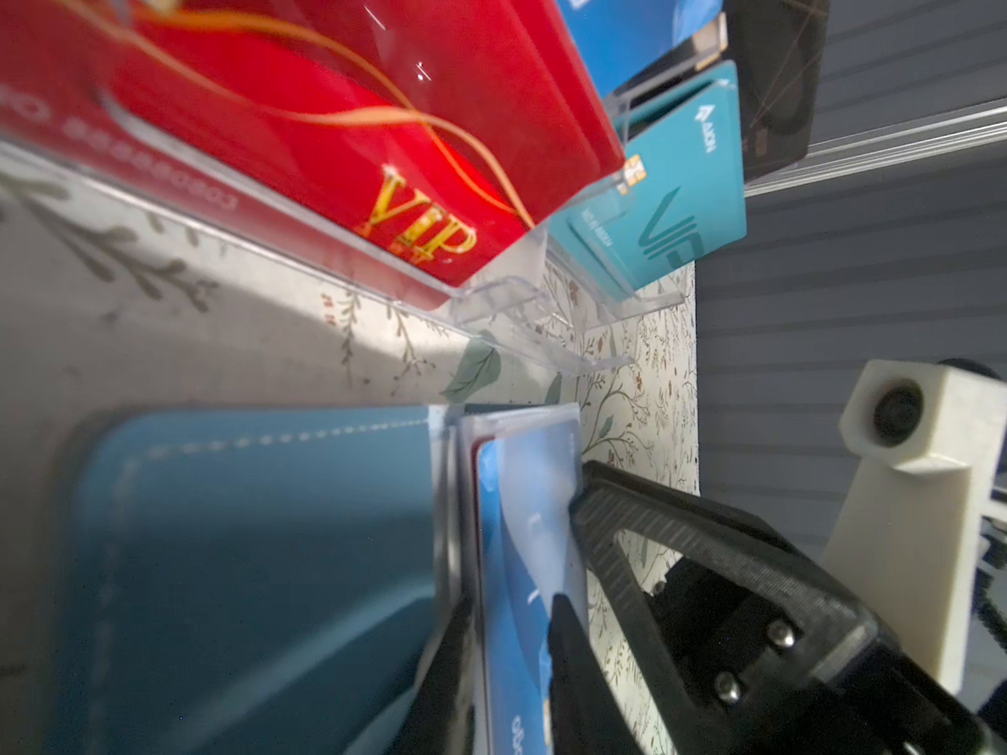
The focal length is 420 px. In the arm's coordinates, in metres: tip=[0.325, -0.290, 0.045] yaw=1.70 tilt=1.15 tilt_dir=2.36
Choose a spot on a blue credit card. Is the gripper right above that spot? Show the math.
Blue credit card: pixel (516, 536)
Going straight down, the gripper lands at: (496, 620)
Error right in the image ≈ 0.009 m
Error up in the image ≈ 0.015 m
Image right, in the arm's axes = (cos(yaw), sin(yaw)) = (cos(1.70), sin(1.70)) = (-0.129, 0.992)
Image up, in the arm's axes = (-sin(yaw), cos(yaw)) = (-0.992, -0.129)
Move = error right · image right + error up · image up = 0.009 · (-0.129, 0.992) + 0.015 · (-0.992, -0.129) = (-0.016, 0.007) m
Target = tip + move = (0.325, -0.290) + (-0.016, 0.007) = (0.309, -0.283) m
Distance to move = √((-0.016)² + 0.007²) = 0.017 m
Lined up (within 0.02 m)? 0.017 < 0.02, so yes
